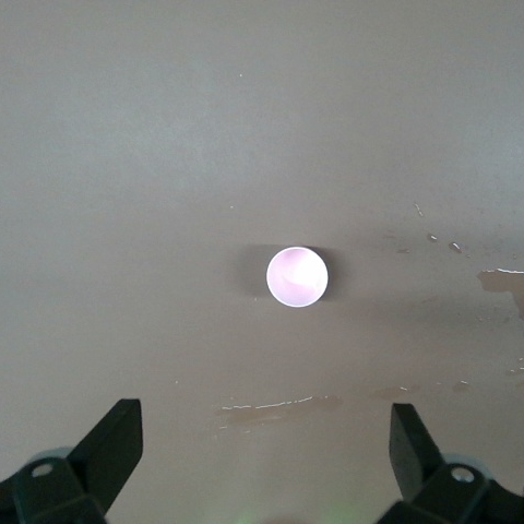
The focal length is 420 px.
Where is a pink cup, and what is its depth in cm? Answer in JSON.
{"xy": [296, 273], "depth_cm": 59.4}
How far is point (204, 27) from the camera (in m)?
0.555
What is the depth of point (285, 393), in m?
0.653
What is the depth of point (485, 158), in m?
0.571
